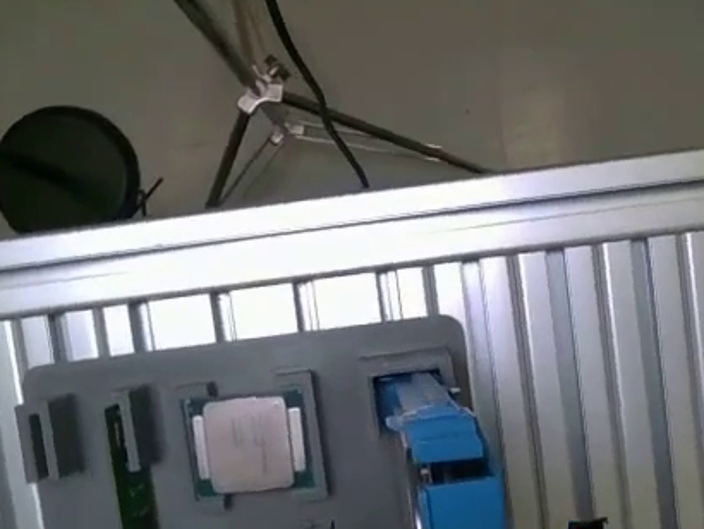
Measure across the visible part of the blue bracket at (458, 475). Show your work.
Real size ≈ 2.0 cm
Edge pixels: (417, 487), (493, 465)
Size in the image = √((493 − 417)² + (487 − 465)²) = 79 px
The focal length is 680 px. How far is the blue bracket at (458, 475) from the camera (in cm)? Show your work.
Distance = focal length × real size ÷ size in the image = 680 × 2.0 ÷ 79 = 17.2 cm
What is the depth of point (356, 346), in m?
0.315
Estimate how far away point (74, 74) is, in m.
1.116
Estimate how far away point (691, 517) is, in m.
0.321
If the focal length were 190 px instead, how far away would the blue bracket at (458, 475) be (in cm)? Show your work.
Distance = focal length × real size ÷ size in the image = 190 × 2.0 ÷ 79 = 4.8 cm
